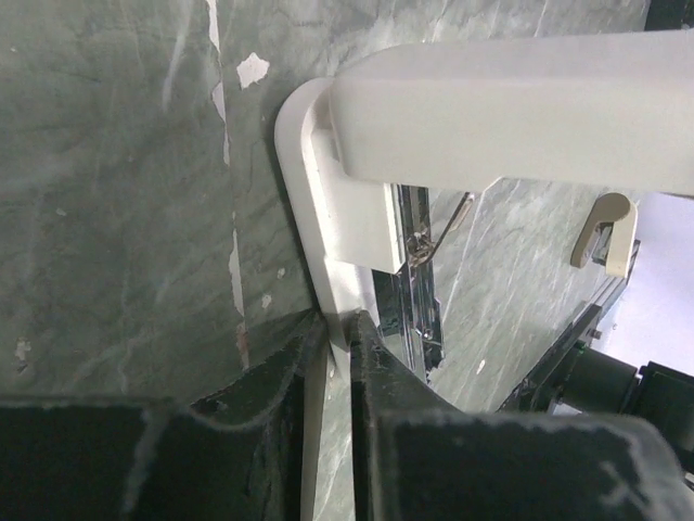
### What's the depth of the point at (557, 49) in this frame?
3 inches

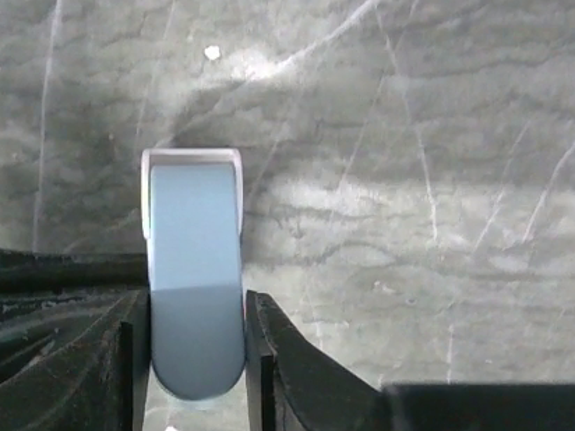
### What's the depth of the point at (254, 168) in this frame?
7 inches

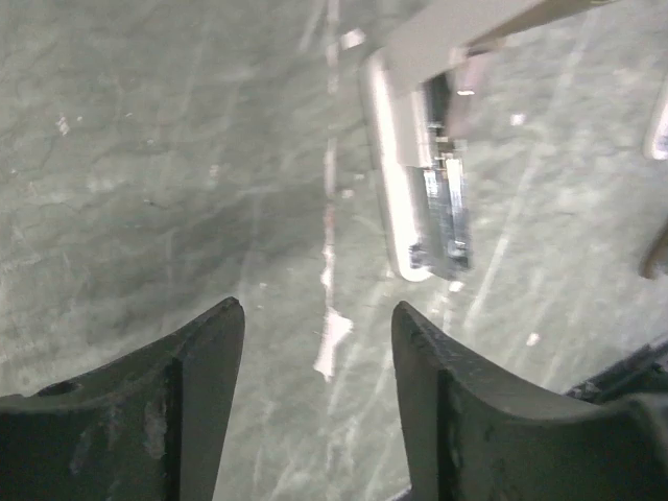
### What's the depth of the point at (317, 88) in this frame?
7 inches

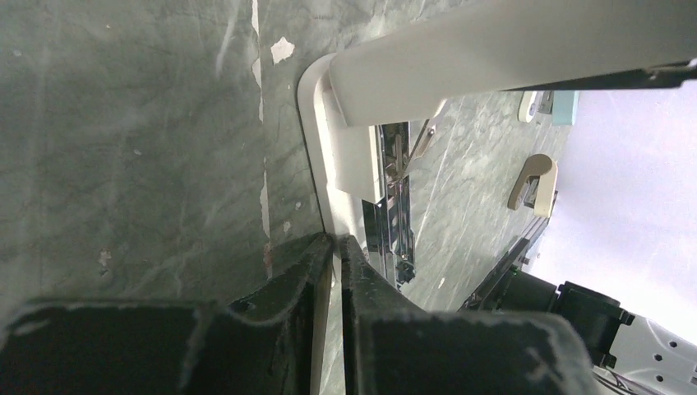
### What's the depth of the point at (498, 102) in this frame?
10 inches

